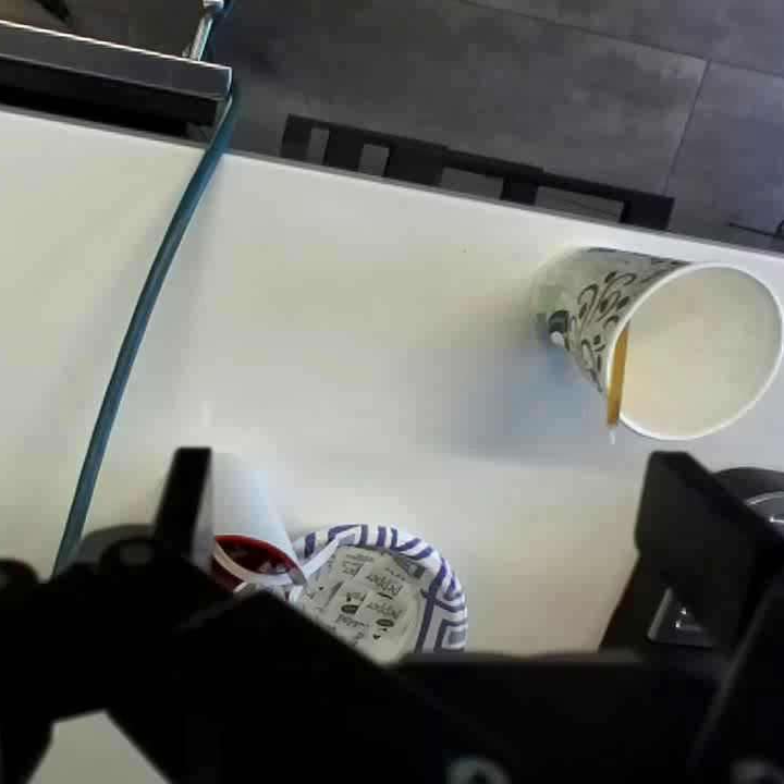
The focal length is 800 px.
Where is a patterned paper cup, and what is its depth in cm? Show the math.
Location: (700, 311)
Edge pixels: (643, 434), (666, 260)
Apparent size = √((666 - 643)² + (434 - 260)²) = 176 px
True size ≈ 8.2 cm
Distance from the camera = focal length × true size / apparent size = 800 × 8.2 / 176 = 37.3 cm
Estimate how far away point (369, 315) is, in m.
0.460
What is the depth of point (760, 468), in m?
0.533
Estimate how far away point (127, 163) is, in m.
0.419
